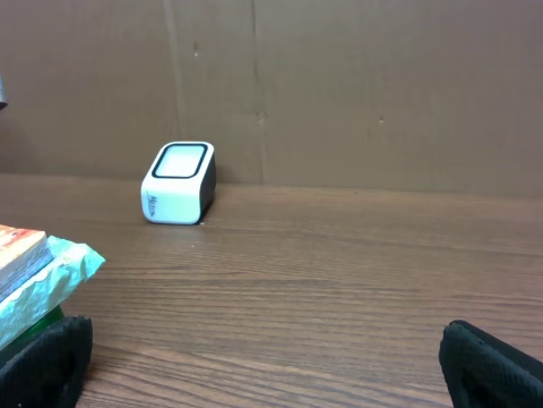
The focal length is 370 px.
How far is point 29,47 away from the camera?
2.133 feet

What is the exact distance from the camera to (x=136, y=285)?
409 millimetres

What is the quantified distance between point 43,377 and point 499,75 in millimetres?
599

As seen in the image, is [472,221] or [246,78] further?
[246,78]

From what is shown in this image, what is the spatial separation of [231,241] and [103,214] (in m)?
0.229

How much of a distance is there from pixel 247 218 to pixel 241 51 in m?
0.259

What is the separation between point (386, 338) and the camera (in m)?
0.325

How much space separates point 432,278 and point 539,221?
0.217 meters

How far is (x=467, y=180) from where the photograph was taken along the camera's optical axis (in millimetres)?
572

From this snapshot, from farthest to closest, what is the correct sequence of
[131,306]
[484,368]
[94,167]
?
[94,167] → [131,306] → [484,368]

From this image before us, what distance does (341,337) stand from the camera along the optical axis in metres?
0.329

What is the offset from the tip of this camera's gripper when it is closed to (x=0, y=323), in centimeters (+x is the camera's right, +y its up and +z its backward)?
(-16.4, -3.8, -12.5)

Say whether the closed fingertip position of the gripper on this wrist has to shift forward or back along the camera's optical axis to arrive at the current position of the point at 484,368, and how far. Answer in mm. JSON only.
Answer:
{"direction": "back", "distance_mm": 18}

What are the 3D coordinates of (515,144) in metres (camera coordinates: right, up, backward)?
(0.356, 0.087, -0.535)

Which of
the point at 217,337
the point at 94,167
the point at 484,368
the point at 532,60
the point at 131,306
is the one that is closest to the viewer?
the point at 484,368

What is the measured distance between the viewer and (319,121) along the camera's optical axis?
0.586 meters

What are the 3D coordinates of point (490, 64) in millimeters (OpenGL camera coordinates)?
(299, 191, -500)

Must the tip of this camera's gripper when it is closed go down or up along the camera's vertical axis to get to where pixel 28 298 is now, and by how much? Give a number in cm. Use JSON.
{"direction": "down", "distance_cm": 2.7}

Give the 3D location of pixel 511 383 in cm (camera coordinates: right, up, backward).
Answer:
(4.5, -3.4, -6.9)

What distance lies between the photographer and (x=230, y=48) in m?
0.570

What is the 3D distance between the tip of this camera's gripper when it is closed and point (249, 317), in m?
0.272

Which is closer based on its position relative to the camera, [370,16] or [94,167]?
[370,16]

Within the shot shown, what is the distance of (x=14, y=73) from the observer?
2.232ft

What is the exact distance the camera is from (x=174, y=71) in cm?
60.6

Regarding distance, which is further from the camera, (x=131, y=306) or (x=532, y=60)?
(x=532, y=60)

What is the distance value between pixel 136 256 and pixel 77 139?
377mm

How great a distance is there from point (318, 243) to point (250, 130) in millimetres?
246
